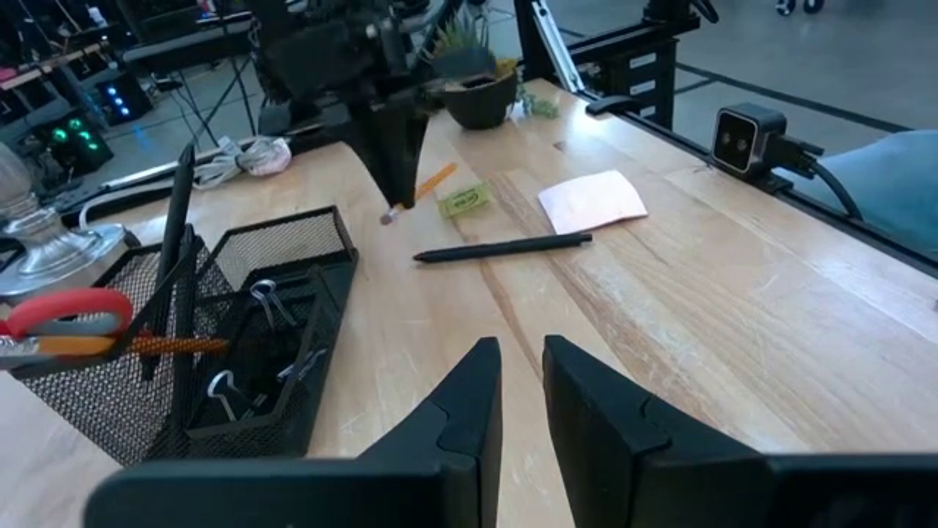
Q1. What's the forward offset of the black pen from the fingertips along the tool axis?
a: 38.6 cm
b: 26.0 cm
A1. b

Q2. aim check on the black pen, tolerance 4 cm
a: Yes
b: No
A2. b

